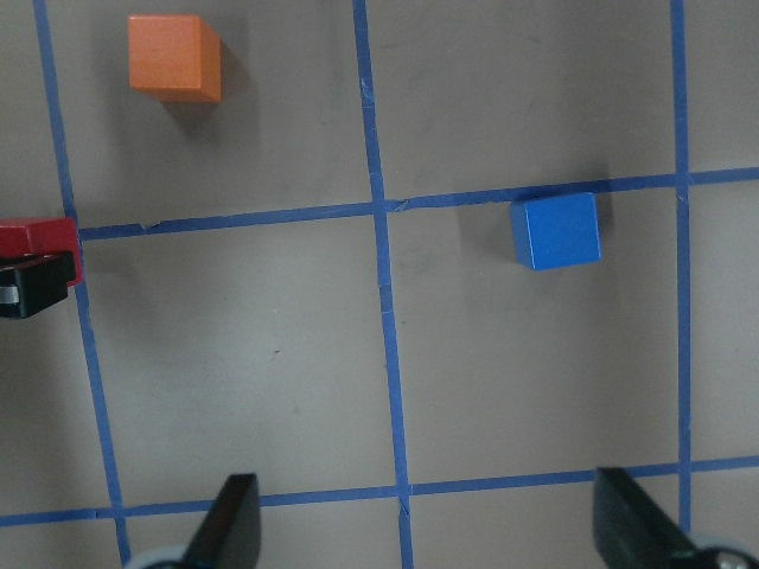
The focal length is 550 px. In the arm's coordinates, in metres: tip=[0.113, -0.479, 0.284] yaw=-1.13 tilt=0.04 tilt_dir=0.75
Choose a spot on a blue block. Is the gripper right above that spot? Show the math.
Blue block: pixel (554, 230)
Where the gripper would land: (402, 329)
Offset right in the picture ≈ 0.108 m
Offset up in the picture ≈ 0.076 m
Picture right, in the arm's axes = (cos(yaw), sin(yaw)) = (cos(-1.13), sin(-1.13)) = (0.427, -0.904)
Picture up, in the arm's axes = (-sin(yaw), cos(yaw)) = (0.904, 0.427)
Move = offset right × picture right + offset up × picture up = 0.108 × (0.427, -0.904) + 0.076 × (0.904, 0.427) = (0.115, -0.065) m
Goal = tip + move = (0.113, -0.479) + (0.115, -0.065) = (0.228, -0.544) m
Length of the move = √(0.115² + (-0.065)²) = 0.132 m
Lined up (within 0.02 m)? 0.132 ≥ 0.02, so no
